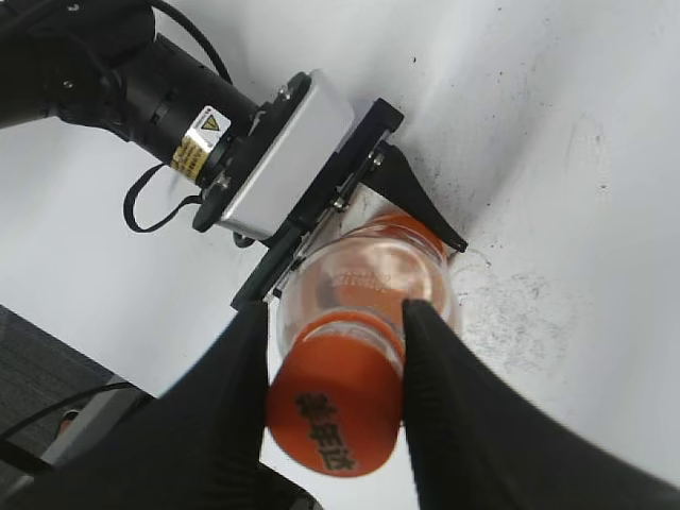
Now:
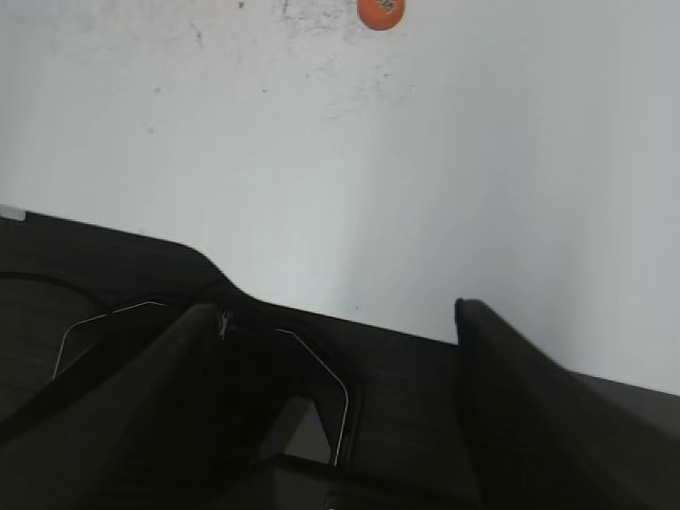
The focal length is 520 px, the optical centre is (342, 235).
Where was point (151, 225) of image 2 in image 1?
[287, 464]
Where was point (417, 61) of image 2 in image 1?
[564, 410]
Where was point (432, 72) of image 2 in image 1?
[576, 426]
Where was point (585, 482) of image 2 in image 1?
on the gripper
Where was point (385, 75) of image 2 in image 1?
hidden
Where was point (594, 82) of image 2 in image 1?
out of view
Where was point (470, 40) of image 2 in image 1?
[624, 410]
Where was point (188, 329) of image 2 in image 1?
on the gripper
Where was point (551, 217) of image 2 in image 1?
out of view
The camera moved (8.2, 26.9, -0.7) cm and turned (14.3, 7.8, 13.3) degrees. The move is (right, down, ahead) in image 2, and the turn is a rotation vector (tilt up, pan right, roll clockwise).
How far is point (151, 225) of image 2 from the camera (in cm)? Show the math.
Same point in image 1: (287, 464)
Lens distortion: small
Corrected for the turn = (287, 464) rotated by (-14.3, -7.8, -13.3) degrees = (281, 665)
Disparity in y = 665 - 225 = 440 px
Pixels from centre = 665 - 235 = 430 px
Depth = (focal length * move down - pixels from centre * move ahead) / disparity = (520 * 26.9 - 430 * (-0.7)) / 440 = (13988 - (-301)) / 440 = 14289 / 440 = 32.5 cm
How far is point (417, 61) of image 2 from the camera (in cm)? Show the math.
Same point in image 1: (564, 410)
Lens distortion: small
Corrected for the turn = (564, 410) rotated by (-14.3, -7.8, -13.3) degrees = (555, 501)
Disparity in y = 501 - 61 = 440 px
Pixels from centre = 501 - 235 = 266 px
Depth = (focal length * move down - pixels from centre * move ahead) / disparity = (520 * 26.9 - 266 * (-0.7)) / 440 = (13988 - (-186.2)) / 440 = 14174.2 / 440 = 32.2 cm
